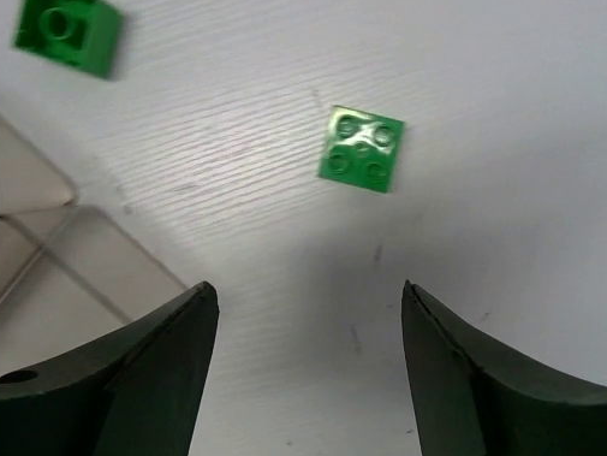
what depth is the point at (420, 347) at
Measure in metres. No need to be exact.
Roughly 0.12 metres from the viewpoint.

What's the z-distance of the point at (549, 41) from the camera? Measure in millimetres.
Approximately 207 millimetres.

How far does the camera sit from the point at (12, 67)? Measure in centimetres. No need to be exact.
It's roughly 23 centimetres from the lens.

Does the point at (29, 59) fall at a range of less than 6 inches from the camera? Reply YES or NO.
NO.

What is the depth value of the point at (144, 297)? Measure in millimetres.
Close to 238 millimetres.

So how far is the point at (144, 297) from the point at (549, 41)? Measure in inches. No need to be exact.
Around 9 inches.

